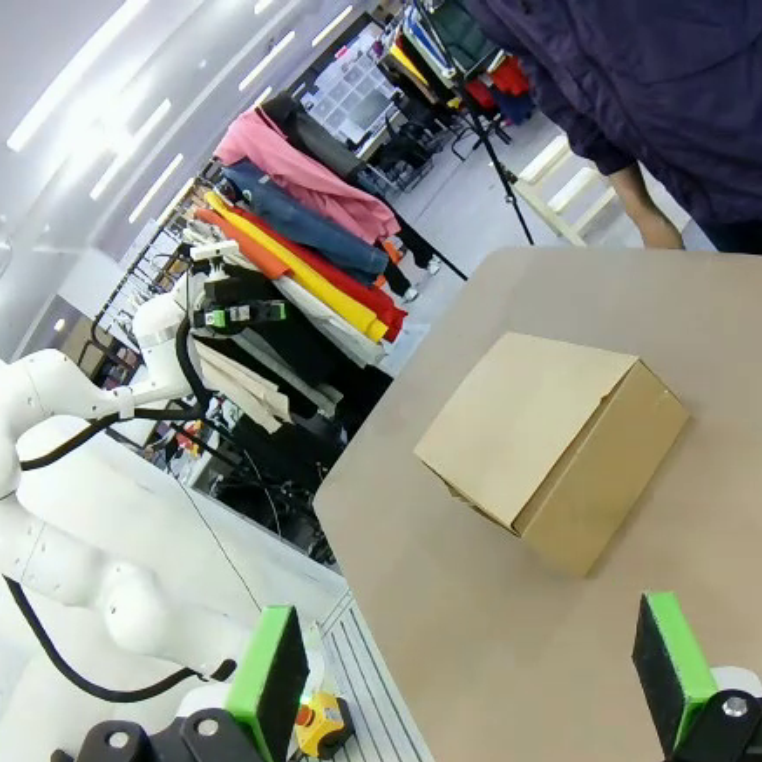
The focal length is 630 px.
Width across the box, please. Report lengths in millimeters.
182 millimetres wide.

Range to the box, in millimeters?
It's about 533 millimetres away.

